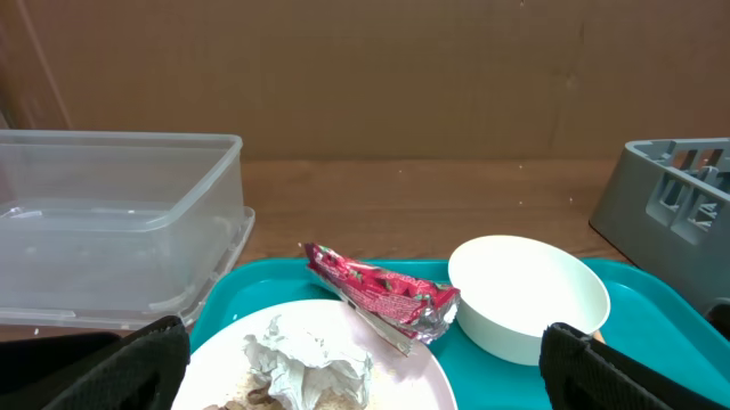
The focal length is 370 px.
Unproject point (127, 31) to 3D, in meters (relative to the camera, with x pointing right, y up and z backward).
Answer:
(-0.330, 0.242, -0.507)

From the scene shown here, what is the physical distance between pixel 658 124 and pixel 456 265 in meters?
0.534

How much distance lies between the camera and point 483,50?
21.14 inches

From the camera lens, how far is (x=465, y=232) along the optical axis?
1.416 ft

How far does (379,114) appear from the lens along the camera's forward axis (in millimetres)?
579

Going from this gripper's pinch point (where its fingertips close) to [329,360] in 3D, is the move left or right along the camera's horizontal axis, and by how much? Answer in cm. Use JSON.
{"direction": "left", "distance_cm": 2.0}

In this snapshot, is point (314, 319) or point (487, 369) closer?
point (487, 369)

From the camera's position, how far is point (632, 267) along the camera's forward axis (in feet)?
1.161

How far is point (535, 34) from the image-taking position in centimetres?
52.9

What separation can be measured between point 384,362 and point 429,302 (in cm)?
5.9

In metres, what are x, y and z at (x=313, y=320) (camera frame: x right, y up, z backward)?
(-0.042, -0.092, -0.298)

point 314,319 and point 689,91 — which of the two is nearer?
point 314,319

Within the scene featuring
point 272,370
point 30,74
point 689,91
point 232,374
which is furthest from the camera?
point 689,91

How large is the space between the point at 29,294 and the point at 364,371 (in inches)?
11.54

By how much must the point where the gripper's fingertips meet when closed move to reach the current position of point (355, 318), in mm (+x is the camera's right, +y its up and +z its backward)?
(-7, -56, -200)

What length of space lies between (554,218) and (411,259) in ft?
0.676

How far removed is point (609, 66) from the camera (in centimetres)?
55.5

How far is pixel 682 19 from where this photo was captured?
20.75 inches

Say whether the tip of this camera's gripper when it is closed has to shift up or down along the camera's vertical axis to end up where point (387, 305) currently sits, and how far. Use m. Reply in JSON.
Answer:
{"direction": "down", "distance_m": 0.037}

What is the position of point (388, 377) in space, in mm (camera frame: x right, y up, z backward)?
(16, -120, -259)

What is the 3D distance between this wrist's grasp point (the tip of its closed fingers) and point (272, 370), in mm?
150

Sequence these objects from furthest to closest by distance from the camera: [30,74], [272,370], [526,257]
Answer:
[30,74]
[526,257]
[272,370]

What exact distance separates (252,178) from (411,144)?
0.255 m

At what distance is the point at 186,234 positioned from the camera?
0.946ft

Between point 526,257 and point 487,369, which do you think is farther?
point 526,257

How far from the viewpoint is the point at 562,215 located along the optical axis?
1.532 ft

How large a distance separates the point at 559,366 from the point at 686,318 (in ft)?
1.034
